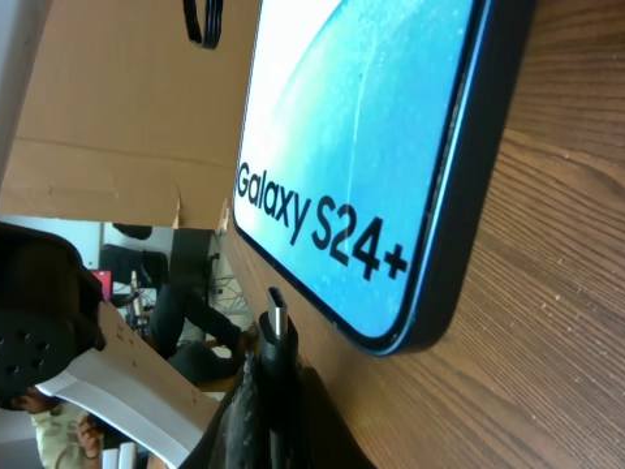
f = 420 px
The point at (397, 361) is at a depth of 0.405 metres.
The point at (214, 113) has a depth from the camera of 0.876 metres.
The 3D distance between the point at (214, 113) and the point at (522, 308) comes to 0.745 metres.
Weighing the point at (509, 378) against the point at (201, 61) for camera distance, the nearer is the point at (509, 378).
